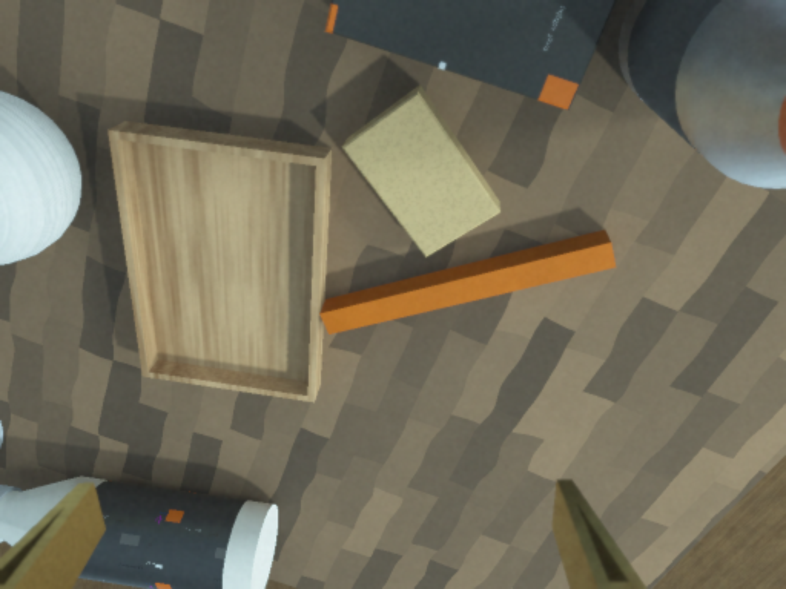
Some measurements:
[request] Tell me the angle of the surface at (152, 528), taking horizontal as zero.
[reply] 63°
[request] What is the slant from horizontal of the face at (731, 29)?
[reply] 63°
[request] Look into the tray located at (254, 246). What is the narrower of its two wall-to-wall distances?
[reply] 0.079 m
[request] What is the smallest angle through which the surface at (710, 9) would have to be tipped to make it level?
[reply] 89°
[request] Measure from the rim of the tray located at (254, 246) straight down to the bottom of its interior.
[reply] 0.011 m
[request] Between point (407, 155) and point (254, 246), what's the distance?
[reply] 0.083 m
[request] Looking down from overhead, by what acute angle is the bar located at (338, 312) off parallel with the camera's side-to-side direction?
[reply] 19°
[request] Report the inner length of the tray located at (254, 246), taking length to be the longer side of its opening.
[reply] 0.115 m
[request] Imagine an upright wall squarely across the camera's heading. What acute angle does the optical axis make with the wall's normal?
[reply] 59°
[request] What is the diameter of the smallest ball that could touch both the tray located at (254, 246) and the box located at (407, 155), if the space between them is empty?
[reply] 0.008 m
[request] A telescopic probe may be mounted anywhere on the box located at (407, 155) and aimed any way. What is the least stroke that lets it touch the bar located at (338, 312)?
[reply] 0.014 m
